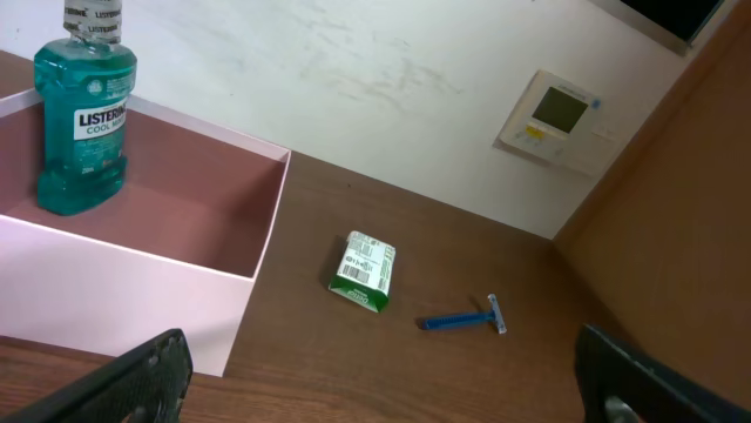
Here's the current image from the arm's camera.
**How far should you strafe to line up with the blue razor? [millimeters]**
right by 90

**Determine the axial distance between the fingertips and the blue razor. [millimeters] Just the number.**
247

